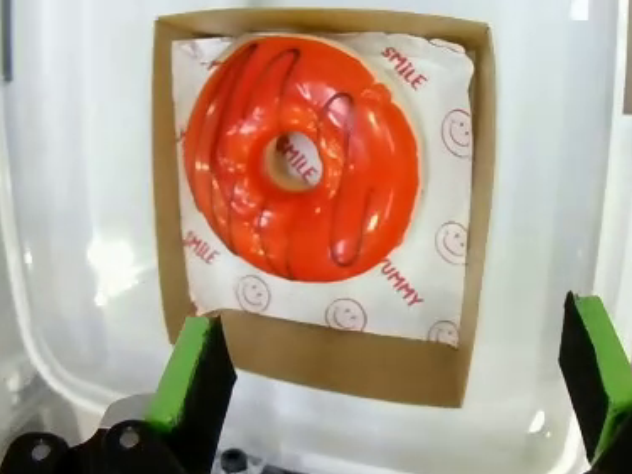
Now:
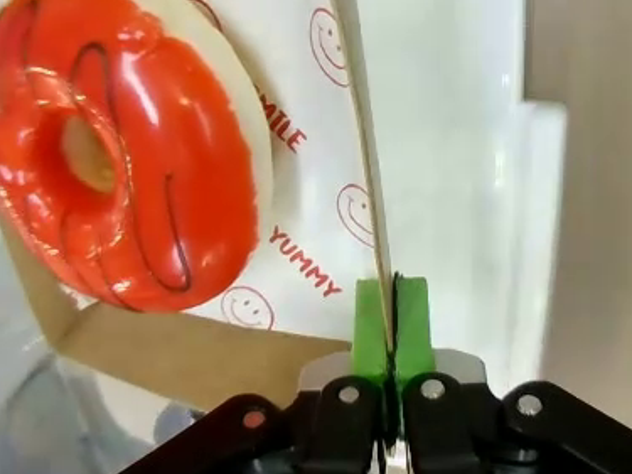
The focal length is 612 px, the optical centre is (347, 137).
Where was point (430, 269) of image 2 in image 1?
[507, 299]
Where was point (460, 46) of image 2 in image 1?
[555, 65]
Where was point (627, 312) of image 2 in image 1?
out of view
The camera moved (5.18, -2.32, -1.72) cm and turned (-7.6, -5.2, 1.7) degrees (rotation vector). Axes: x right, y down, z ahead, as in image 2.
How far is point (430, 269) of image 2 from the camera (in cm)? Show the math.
In image 1: (507, 299)
Lens distortion: too large to triangulate
Depth ≈ 24.9 cm
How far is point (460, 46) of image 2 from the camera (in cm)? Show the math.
In image 1: (555, 65)
Lens distortion: too large to triangulate
Depth ≈ 21.6 cm
